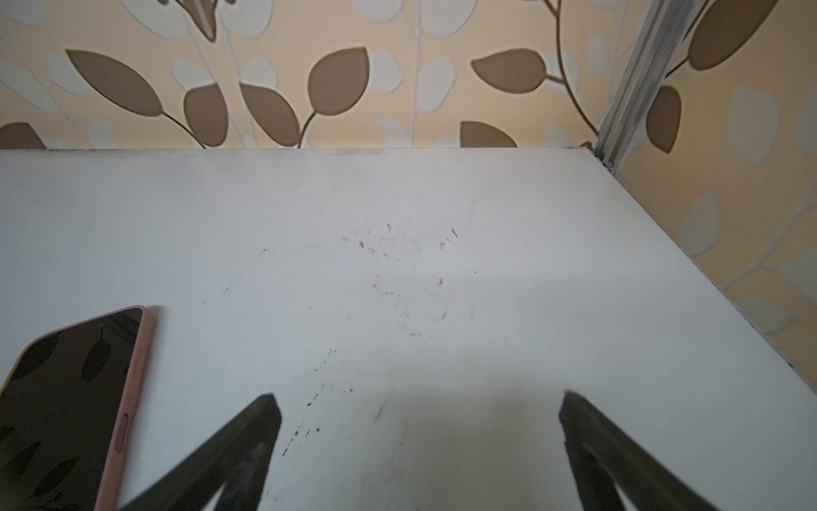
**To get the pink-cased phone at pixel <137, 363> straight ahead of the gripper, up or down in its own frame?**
down

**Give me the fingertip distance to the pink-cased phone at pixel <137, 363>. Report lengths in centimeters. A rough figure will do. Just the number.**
23

